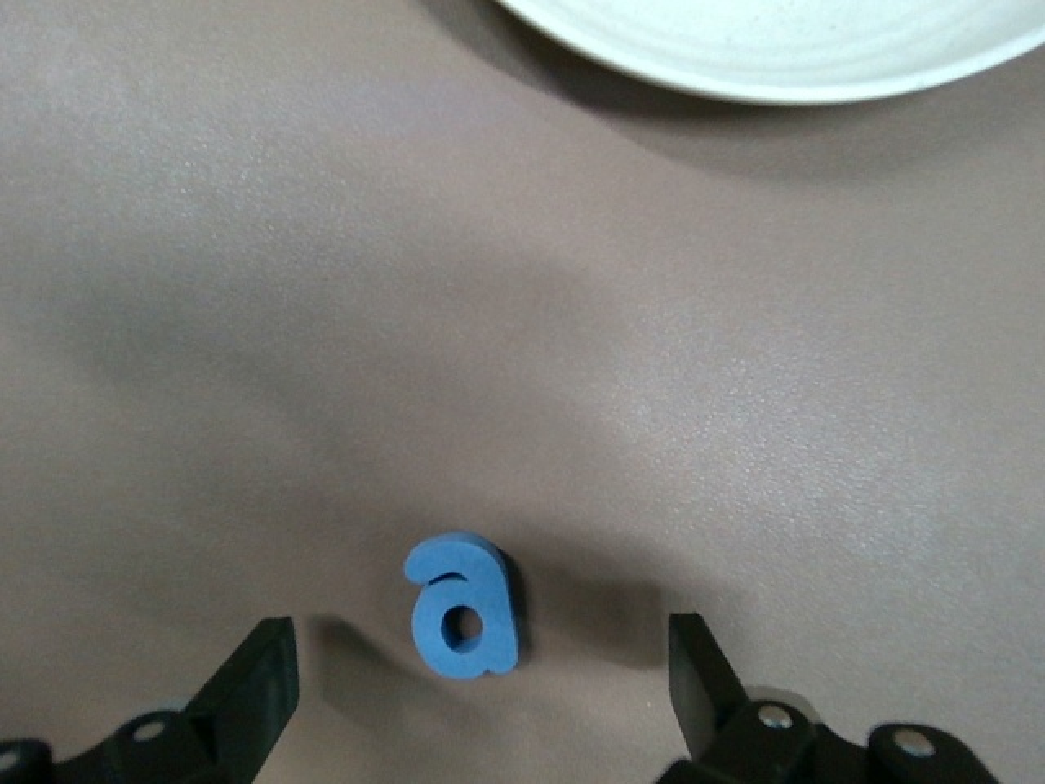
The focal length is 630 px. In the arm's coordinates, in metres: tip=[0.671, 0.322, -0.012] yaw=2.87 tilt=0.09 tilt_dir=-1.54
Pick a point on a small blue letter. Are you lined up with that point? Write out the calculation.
Small blue letter: at (462, 572)
Where the gripper would land: (484, 624)
Offset right in the picture ≈ -0.003 m
Offset up in the picture ≈ 0.019 m
Picture right, in the arm's axes = (cos(yaw), sin(yaw)) = (cos(2.87), sin(2.87)) = (-0.963, 0.268)
Picture up, in the arm's axes = (-sin(yaw), cos(yaw)) = (-0.268, -0.963)
Move = offset right × picture right + offset up × picture up = -0.003 × (-0.963, 0.268) + 0.019 × (-0.268, -0.963) = (-0.002, -0.019) m
Goal = tip + move = (0.671, 0.322) + (-0.002, -0.019) = (0.669, 0.303) m
Distance to move = √((-0.002)² + (-0.019)²) = 0.019 m
Lined up (within 0.02 m)? 0.019 < 0.02, so yes
